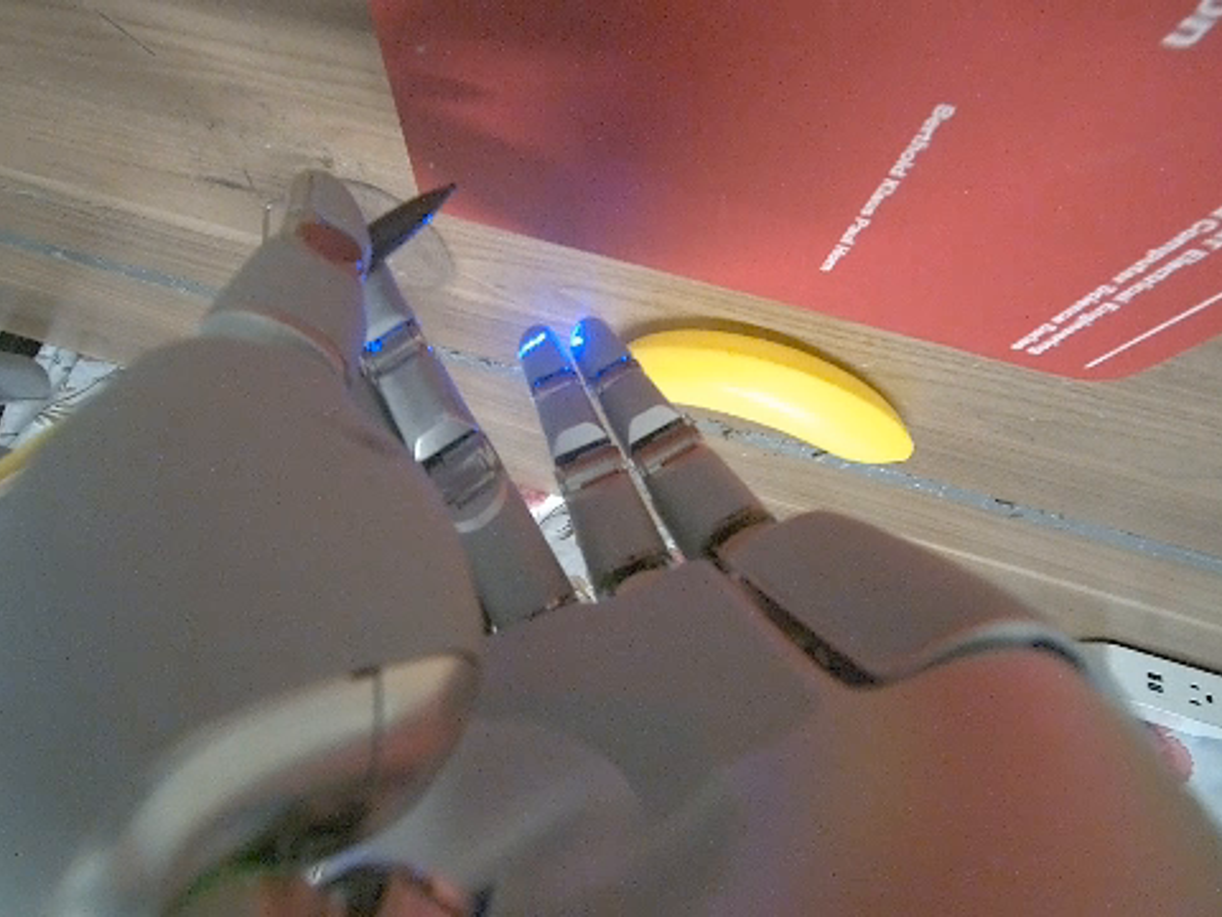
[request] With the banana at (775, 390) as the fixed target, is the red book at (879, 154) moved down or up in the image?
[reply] down
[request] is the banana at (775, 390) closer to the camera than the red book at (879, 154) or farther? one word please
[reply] farther
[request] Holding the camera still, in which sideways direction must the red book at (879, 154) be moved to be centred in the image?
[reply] left
